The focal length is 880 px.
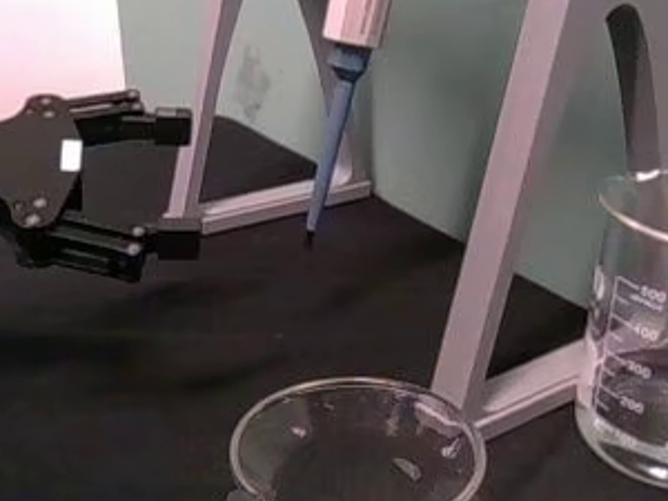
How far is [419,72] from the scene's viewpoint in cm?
61.5

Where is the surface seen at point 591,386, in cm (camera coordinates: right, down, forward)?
(11.5, 6.1, 39.7)

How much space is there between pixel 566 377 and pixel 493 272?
94mm

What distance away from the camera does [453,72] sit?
0.586 m

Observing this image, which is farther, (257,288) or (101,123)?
(257,288)

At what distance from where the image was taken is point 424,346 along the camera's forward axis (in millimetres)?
489

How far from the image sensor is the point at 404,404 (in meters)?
0.163

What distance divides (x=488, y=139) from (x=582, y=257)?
0.101m

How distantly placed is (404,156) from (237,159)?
0.593 feet

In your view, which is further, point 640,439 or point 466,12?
point 466,12

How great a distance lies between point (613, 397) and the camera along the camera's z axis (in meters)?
0.382

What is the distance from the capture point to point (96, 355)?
0.472 metres

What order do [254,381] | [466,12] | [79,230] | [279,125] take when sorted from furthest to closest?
[279,125], [466,12], [254,381], [79,230]

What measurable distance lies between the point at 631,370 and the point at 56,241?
0.245m

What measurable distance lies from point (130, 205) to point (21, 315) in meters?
0.173

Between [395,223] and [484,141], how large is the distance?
99 mm

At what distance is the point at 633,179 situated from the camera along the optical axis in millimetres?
405

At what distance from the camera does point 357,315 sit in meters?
0.519

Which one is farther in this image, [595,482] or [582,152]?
[582,152]

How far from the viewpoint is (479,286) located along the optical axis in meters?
0.382

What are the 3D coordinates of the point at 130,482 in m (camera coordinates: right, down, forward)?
(-0.089, 0.101, 0.381)

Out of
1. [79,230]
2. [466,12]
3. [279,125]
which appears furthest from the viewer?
[279,125]

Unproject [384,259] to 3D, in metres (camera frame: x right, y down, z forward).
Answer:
(0.033, 0.006, 0.587)
